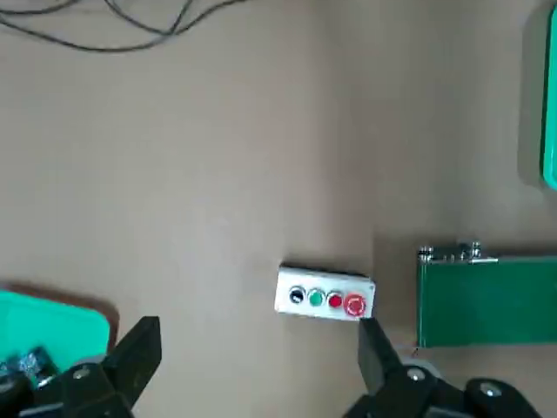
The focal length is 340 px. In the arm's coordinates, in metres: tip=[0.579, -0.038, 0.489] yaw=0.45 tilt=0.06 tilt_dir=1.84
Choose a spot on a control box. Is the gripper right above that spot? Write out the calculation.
Control box: at (316, 293)
Spot straight below the gripper: (277, 223)
Error right in the image ≈ 0.067 m
Error up in the image ≈ -0.116 m
Image right, in the arm's axes = (cos(yaw), sin(yaw)) = (cos(0.45), sin(0.45)) = (0.900, 0.435)
Image up, in the arm's axes = (-sin(yaw), cos(yaw)) = (-0.435, 0.900)
Move = error right · image right + error up · image up = 0.067 · (0.900, 0.435) + (-0.116) · (-0.435, 0.900) = (0.111, -0.075) m
Goal = tip + move = (0.579, -0.038) + (0.111, -0.075) = (0.690, -0.113) m
Length of the move = √(0.111² + (-0.075)²) = 0.134 m
Lined up (within 0.02 m)? 0.134 ≥ 0.02, so no
